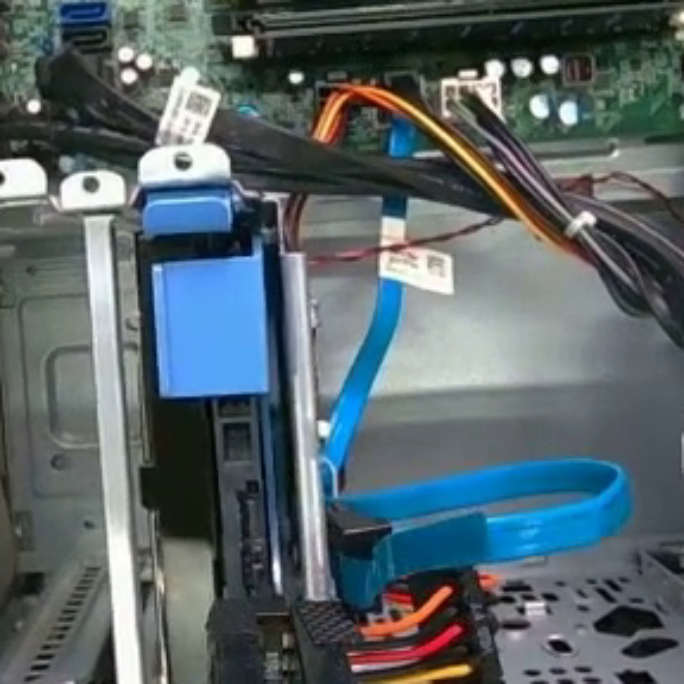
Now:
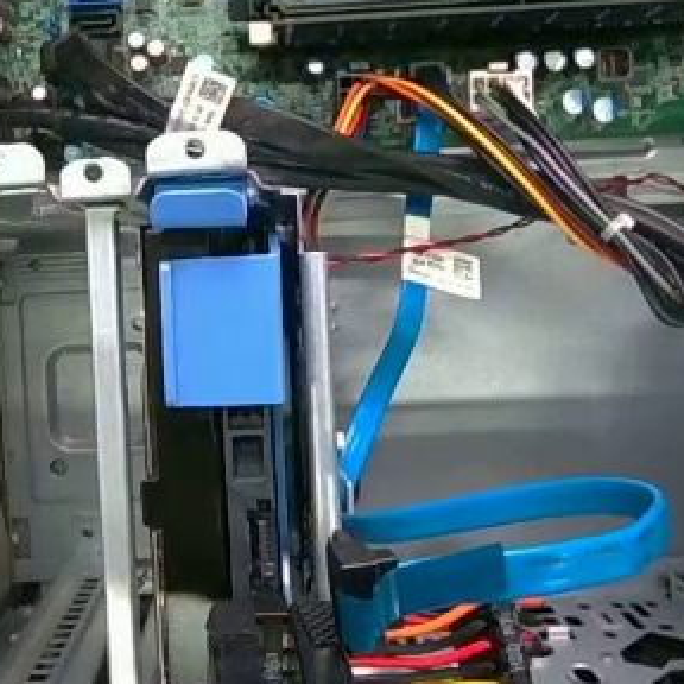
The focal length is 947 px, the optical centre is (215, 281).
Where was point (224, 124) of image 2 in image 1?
[210, 135]
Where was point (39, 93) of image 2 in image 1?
[34, 107]
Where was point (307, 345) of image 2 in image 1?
[289, 340]
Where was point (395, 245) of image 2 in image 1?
[372, 245]
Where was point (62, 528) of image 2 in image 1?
[64, 520]
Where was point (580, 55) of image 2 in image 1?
[546, 62]
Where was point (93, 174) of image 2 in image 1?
[91, 186]
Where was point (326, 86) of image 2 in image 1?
[306, 95]
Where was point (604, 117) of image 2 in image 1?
[569, 120]
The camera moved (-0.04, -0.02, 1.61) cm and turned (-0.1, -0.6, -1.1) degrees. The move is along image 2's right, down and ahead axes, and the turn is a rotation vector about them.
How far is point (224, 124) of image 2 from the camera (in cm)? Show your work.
Match in image 1: (210, 135)
Lens distortion: small
Corrected for the turn = (210, 135) rotated by (0.1, 0.6, 1.1) degrees = (223, 133)
Parallax in y = 133 - 124 = 9 px, too small to triangulate
Depth by eye ≈ 23.8 cm
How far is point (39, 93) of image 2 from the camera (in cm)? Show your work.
Match in image 1: (34, 107)
Lens distortion: small
Corrected for the turn = (34, 107) rotated by (0.1, 0.6, 1.1) degrees = (48, 102)
Parallax in x = 48 - 39 = 9 px, too small to triangulate
Depth by eye ≈ 29.9 cm
